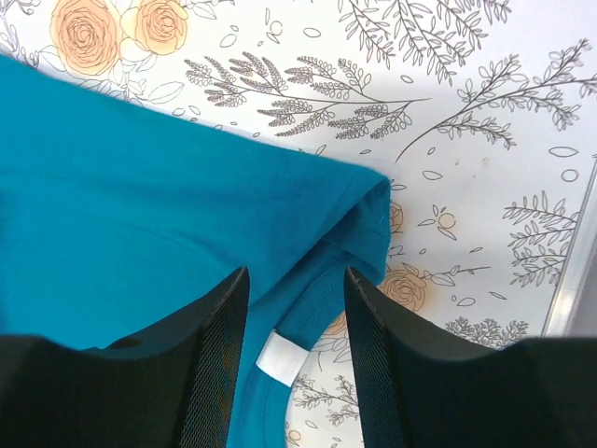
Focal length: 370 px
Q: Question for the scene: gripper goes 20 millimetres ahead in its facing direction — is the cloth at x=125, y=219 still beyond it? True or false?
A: True.
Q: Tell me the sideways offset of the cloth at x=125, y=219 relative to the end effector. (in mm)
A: Left by 93 millimetres.
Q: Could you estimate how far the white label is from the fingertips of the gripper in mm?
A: 77 millimetres.
